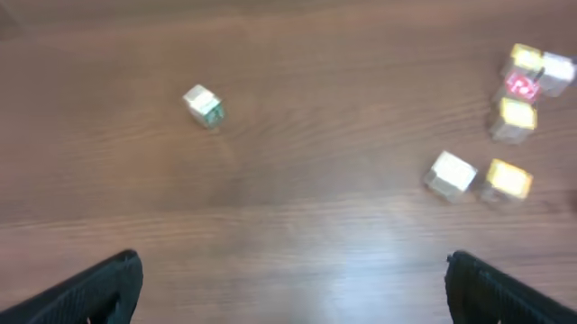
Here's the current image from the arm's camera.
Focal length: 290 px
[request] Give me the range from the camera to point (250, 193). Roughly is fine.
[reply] I'd say 33 cm.
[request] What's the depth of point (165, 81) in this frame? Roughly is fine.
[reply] Depth: 42 cm.
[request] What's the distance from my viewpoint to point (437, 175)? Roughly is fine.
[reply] It's 29 cm away.
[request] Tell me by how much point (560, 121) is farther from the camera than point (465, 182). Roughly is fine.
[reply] My estimate is 6 cm.
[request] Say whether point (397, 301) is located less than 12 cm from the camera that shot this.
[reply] Nope.
